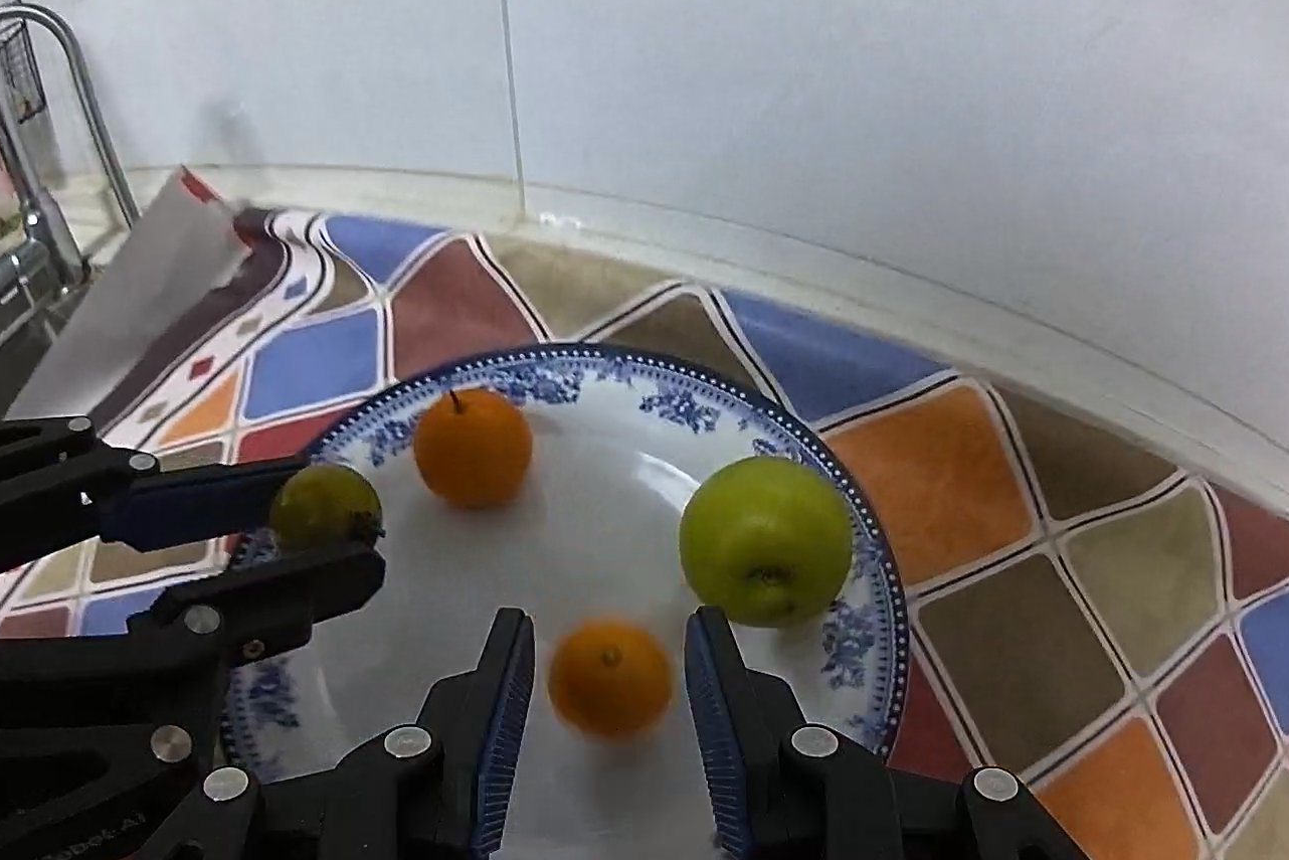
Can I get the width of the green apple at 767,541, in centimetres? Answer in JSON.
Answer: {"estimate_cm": 4.8}
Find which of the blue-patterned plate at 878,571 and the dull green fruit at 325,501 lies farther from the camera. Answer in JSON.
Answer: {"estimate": "blue-patterned plate"}
